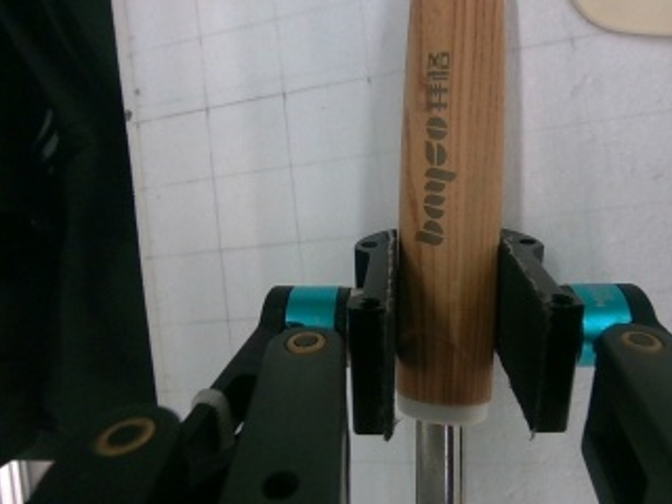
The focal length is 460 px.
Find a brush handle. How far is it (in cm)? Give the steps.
Position in the image: (454, 99)
Opposite edges: (402, 210), (500, 212)
Size in pixels = √((500 − 402)² + (212 − 210)²) = 98 px
Real size ≈ 1.9 cm
Distance from the camera = focal length × real size / size in pixels = 460 × 1.9 / 98 = 8.9 cm
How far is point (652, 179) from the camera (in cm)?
10.2
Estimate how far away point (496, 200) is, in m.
0.085
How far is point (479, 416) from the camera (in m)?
0.085
